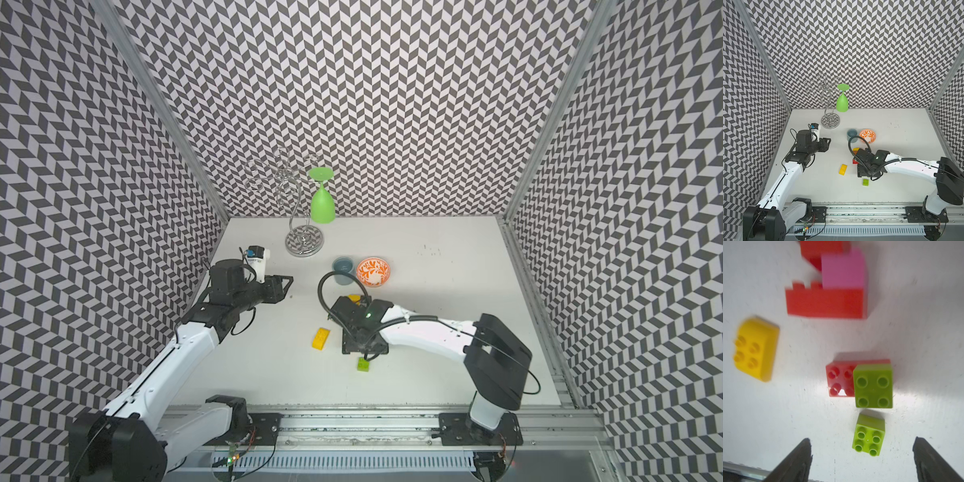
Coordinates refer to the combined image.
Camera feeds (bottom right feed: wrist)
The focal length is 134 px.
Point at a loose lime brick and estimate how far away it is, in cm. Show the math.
Position in the image: (869, 435)
Edges: (854, 432), (883, 439)
Size in the image = √((883 − 854)² + (439 − 432)²) = 30 px
True size ≈ 3.0 cm
Depth = focal length × true size / size in the image = 134 × 3.0 / 30 = 13.4 cm
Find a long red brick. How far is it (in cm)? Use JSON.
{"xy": [841, 378], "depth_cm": 13.0}
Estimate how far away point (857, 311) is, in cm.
10.3
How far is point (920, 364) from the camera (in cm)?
13.3
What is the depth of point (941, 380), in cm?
13.4
